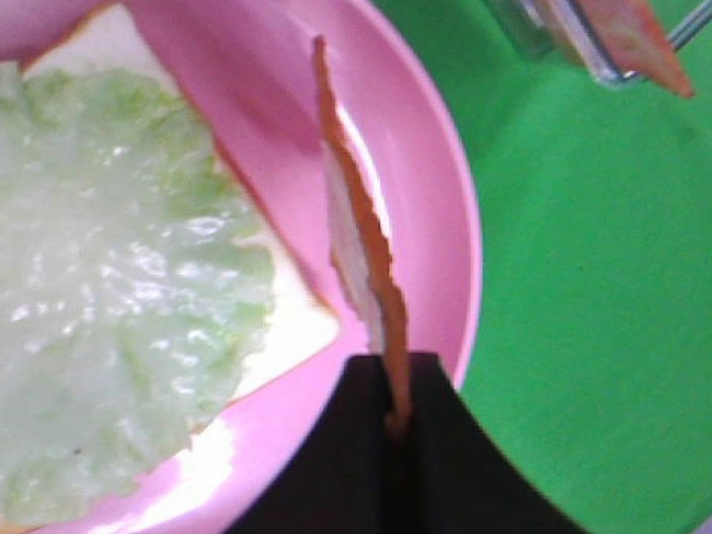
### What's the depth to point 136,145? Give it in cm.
roughly 18.3 cm

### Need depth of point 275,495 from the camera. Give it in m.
roughly 0.081 m

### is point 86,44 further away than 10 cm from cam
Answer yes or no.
yes

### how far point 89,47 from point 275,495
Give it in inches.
roughly 5.3 in

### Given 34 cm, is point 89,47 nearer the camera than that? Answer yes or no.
yes

